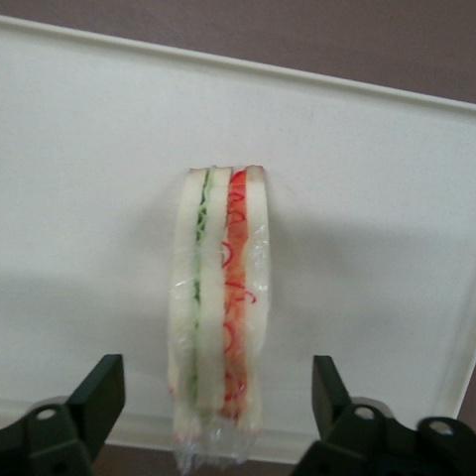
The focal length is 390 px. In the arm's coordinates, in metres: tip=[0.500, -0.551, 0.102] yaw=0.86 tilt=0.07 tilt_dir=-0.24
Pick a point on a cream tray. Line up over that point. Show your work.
Cream tray: at (59, 198)
Where the gripper would land: (221, 354)
Offset right in the picture ≈ -0.103 m
Offset up in the picture ≈ 0.062 m
Picture right, in the arm's axes = (cos(yaw), sin(yaw)) = (cos(0.86), sin(0.86)) = (0.652, 0.758)
Picture up, in the arm's axes = (-sin(yaw), cos(yaw)) = (-0.758, 0.652)
Move = offset right · picture right + offset up · picture up = -0.103 · (0.652, 0.758) + 0.062 · (-0.758, 0.652) = (-0.114, -0.038) m
Goal = tip + move = (0.500, -0.551) + (-0.114, -0.038) = (0.386, -0.589) m
Distance to move = √((-0.114)² + (-0.038)²) = 0.120 m
Lined up already (within 0.02 m)? 0.120 ≥ 0.02, so no
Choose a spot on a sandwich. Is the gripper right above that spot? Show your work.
Sandwich: at (219, 308)
Where the gripper would land: (221, 354)
Offset right in the picture ≈ -0.001 m
Offset up in the picture ≈ 0.019 m
Picture right, in the arm's axes = (cos(yaw), sin(yaw)) = (cos(0.86), sin(0.86)) = (0.652, 0.758)
Picture up, in the arm's axes = (-sin(yaw), cos(yaw)) = (-0.758, 0.652)
Move = offset right · picture right + offset up · picture up = -0.001 · (0.652, 0.758) + 0.019 · (-0.758, 0.652) = (-0.015, 0.012) m
Goal = tip + move = (0.500, -0.551) + (-0.015, 0.012) = (0.485, -0.539) m
Distance to move = √((-0.015)² + 0.012²) = 0.019 m
Lined up (within 0.02 m)? 0.019 < 0.02, so yes
